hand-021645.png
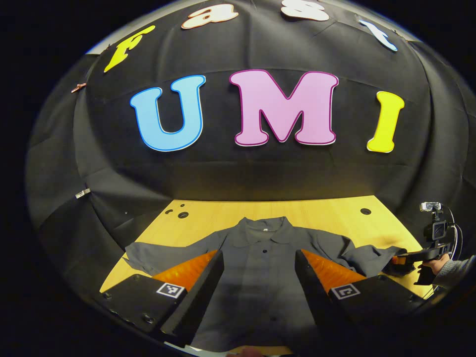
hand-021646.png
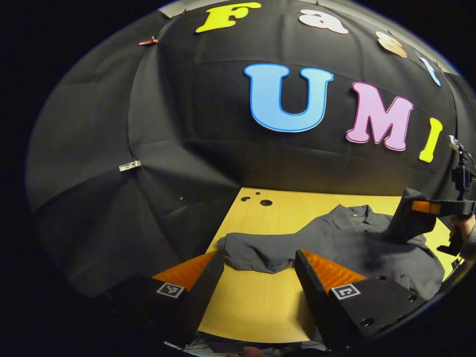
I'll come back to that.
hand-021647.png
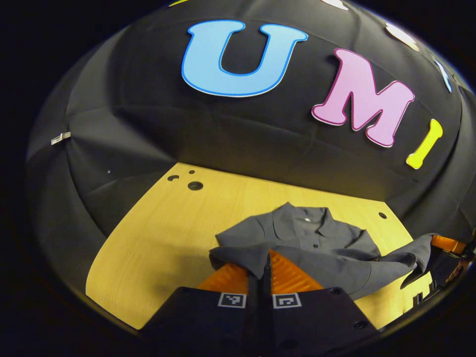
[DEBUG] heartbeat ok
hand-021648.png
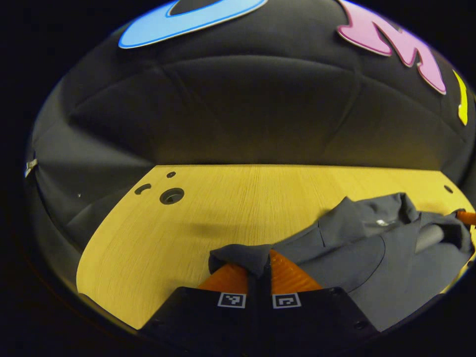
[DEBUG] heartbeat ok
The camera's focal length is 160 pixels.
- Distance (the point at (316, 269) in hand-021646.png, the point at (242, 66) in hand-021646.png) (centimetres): 65.6
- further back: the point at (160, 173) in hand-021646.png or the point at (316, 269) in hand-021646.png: point at (160, 173) in hand-021646.png
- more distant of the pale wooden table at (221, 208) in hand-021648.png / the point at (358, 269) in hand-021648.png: pale wooden table at (221, 208) in hand-021648.png
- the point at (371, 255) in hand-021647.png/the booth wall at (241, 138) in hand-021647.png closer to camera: point at (371, 255) in hand-021647.png
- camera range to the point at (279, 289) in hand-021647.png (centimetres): 7.1
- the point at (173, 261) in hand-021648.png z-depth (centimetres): 18.3
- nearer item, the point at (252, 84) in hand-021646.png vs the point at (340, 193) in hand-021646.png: point at (252, 84) in hand-021646.png
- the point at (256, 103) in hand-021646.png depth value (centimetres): 51.7
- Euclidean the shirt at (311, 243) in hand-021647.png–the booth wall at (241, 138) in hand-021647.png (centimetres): 41.8
